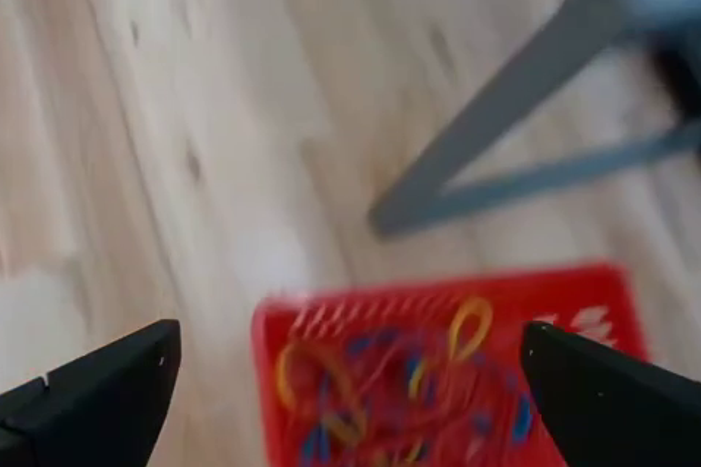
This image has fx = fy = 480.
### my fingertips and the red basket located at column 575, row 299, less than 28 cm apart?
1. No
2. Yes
2

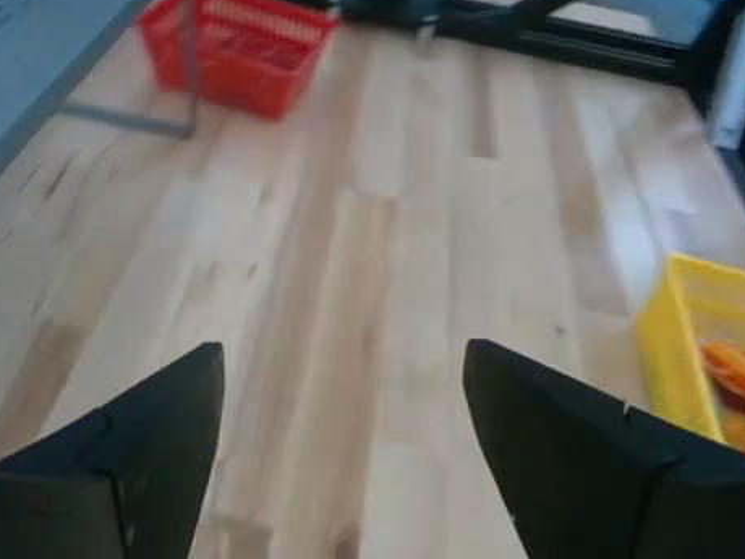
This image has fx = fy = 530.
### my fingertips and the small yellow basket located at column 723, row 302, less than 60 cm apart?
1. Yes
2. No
1

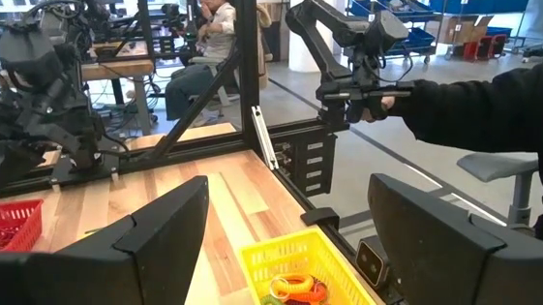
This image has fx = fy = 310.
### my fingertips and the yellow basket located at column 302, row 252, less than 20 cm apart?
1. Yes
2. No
2

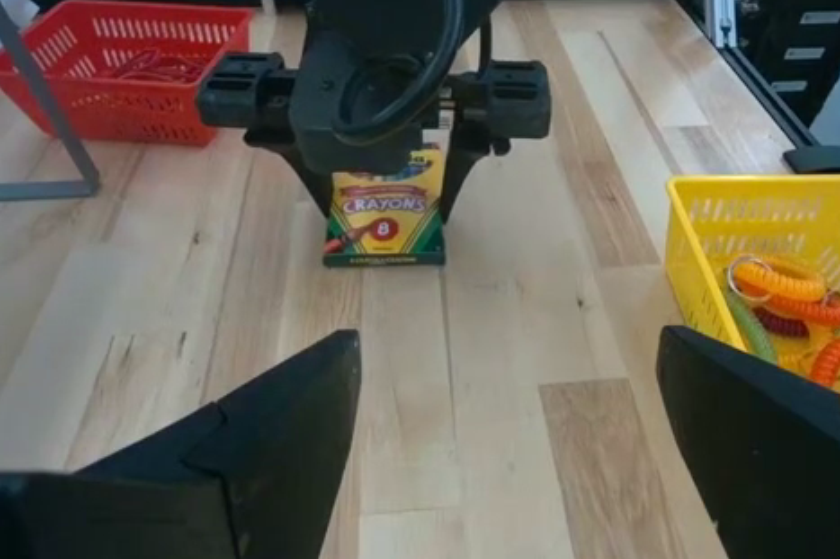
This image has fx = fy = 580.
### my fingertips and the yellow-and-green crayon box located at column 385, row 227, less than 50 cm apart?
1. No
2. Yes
2

